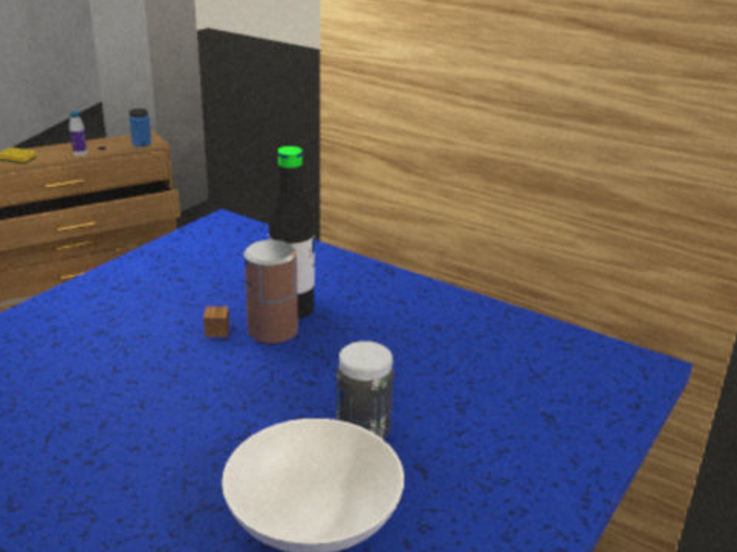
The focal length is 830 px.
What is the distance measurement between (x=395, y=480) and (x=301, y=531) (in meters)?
0.10

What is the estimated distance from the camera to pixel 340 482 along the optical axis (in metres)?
0.85

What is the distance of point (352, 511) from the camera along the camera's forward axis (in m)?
0.81

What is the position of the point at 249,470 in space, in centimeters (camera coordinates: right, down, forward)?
(-11.8, 19.3, 82.8)

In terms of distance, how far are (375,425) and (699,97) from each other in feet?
2.38

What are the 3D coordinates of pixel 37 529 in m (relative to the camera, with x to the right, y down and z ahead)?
(-0.312, 0.239, 0.785)

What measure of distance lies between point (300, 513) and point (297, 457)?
0.07 m

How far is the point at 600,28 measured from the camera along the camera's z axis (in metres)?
1.27

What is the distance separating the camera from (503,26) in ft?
4.45

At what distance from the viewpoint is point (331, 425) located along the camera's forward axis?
864 millimetres

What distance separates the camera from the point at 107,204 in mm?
2689

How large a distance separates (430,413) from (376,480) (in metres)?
0.15

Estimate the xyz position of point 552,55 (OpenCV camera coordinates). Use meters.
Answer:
(0.294, -0.352, 1.328)

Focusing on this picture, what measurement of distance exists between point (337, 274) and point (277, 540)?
0.58m

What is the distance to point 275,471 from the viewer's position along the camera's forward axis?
845mm

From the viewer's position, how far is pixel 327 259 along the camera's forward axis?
1292mm

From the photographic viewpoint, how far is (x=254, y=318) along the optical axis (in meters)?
1.06

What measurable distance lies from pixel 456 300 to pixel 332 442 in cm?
38.9
